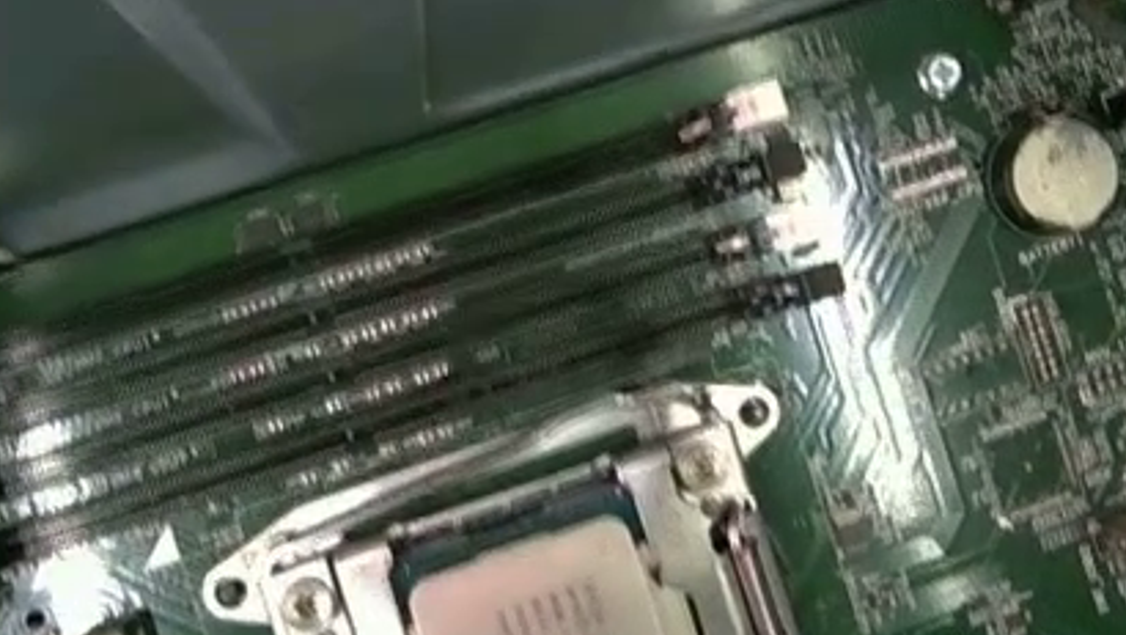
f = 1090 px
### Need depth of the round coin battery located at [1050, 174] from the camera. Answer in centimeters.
~19.2 centimeters.

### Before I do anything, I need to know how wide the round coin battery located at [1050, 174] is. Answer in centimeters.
~2.3 centimeters.

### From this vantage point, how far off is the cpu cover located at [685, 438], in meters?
~0.185 meters.

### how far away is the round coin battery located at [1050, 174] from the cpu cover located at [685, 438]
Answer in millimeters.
~80 millimeters.

